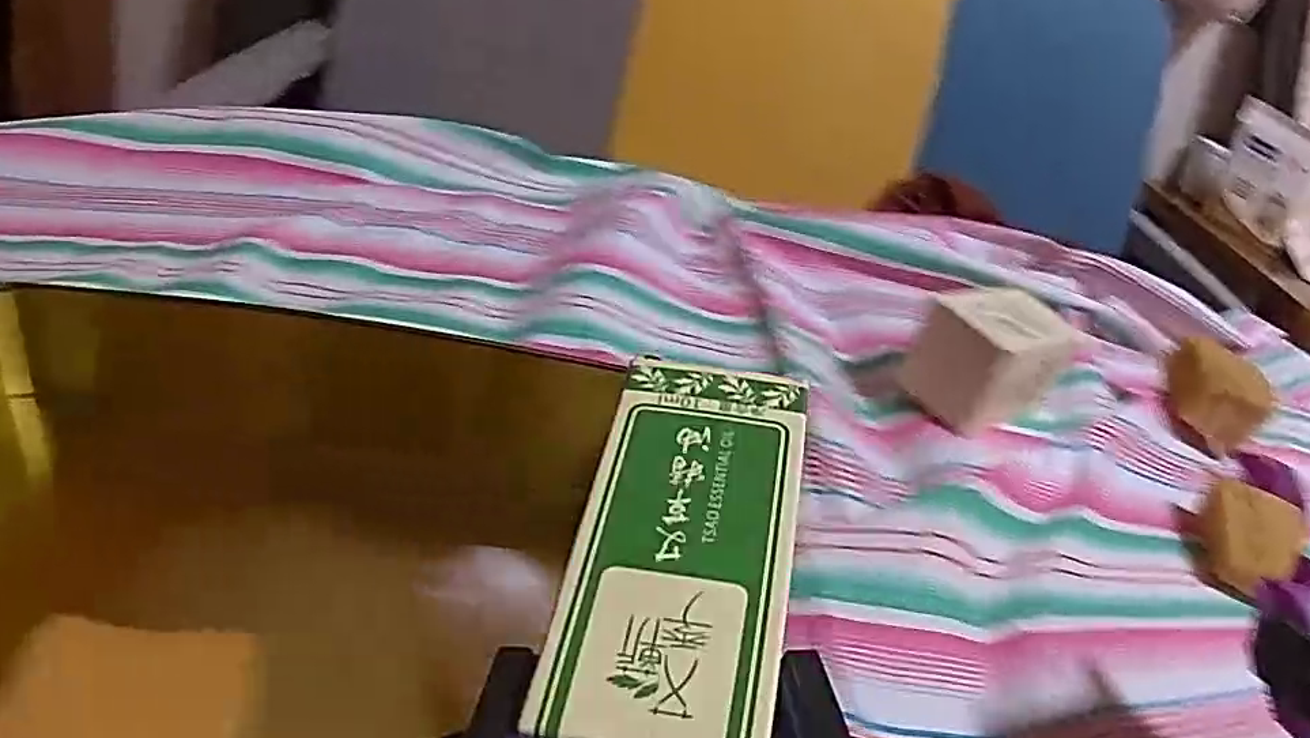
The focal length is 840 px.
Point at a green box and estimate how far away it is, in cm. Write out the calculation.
Pixel: (675, 588)
Edges: (564, 570), (784, 618)
Span in pixels = sqrt((784 - 564)**2 + (618 - 570)**2) = 225 px
Actual span ~ 3.0 cm
Distance from the camera = focal length * actual span / span in pixels = 840 * 3.0 / 225 = 11.2 cm
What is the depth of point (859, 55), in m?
0.927
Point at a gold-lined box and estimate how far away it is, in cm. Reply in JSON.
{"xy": [18, 454], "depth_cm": 24.5}
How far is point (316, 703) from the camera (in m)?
0.205
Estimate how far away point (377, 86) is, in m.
0.923
